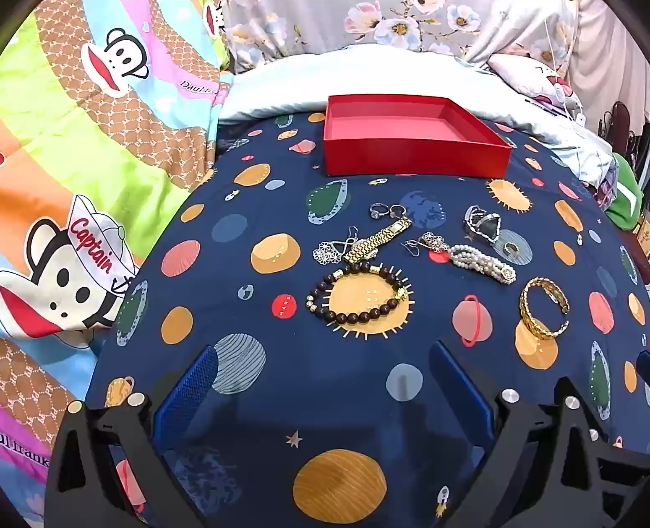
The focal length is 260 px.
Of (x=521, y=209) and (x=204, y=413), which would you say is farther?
(x=521, y=209)

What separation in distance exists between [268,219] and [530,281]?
266mm

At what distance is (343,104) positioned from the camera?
0.42m

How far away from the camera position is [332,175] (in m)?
0.30

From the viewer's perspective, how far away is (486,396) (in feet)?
0.22

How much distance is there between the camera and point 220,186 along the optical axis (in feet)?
1.06

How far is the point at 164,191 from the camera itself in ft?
1.14

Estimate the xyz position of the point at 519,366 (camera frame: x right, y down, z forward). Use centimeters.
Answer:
(14.4, 7.5, 13.9)

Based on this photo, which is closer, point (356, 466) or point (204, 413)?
point (356, 466)

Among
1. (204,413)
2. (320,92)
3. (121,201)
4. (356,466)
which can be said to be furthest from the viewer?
(320,92)

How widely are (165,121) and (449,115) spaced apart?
581mm

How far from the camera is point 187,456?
12.0 centimetres

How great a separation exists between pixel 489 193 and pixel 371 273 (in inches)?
7.64

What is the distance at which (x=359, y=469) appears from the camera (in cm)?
11.5

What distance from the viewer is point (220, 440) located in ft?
0.42

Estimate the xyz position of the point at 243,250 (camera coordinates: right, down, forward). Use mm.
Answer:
(-78, -13, 238)

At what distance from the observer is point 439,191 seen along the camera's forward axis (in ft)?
0.87

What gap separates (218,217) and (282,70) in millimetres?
838

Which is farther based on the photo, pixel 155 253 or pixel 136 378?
pixel 155 253

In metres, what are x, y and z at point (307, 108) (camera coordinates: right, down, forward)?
(-0.035, -0.319, 0.460)

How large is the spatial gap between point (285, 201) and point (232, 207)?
0.211ft

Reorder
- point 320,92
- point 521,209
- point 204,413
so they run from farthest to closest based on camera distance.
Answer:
point 320,92, point 521,209, point 204,413

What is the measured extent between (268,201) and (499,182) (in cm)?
29.7
